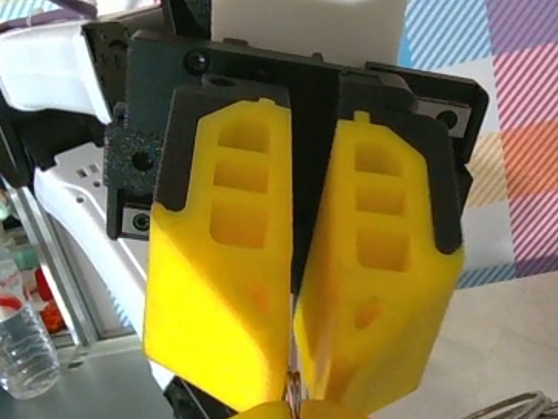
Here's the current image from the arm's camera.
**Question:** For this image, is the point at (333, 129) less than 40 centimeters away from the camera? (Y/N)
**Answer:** Y

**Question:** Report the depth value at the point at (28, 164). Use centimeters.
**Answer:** ~46.2 centimeters

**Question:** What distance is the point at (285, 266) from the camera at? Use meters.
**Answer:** ~0.105 meters

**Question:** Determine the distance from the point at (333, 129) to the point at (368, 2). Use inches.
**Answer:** ~1.3 inches

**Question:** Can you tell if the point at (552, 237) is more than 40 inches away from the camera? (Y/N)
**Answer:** N

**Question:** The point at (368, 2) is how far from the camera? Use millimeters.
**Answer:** ~155 millimeters

